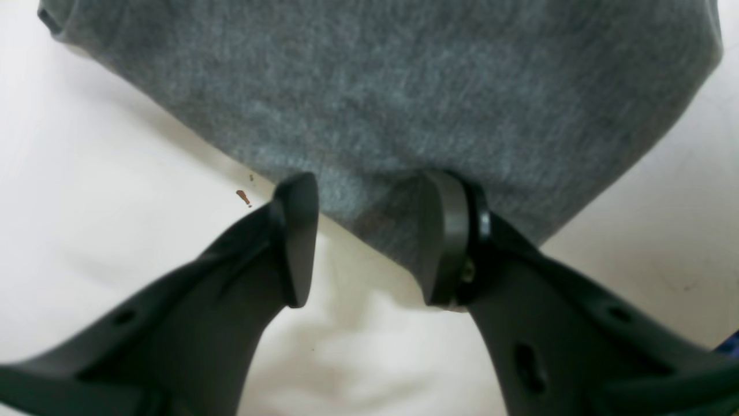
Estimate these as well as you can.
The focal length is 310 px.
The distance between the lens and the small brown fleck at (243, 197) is 0.159m.
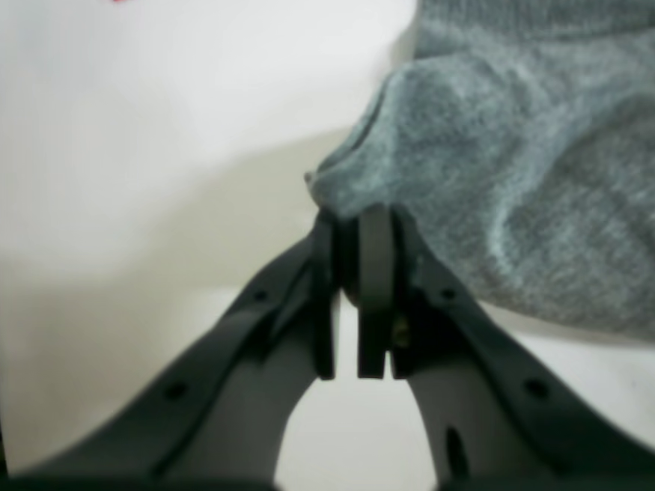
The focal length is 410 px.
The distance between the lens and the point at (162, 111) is 0.281m.
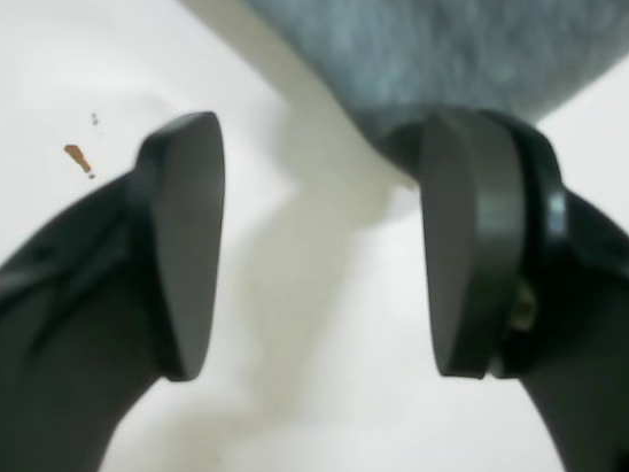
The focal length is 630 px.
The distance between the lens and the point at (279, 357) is 0.167m.
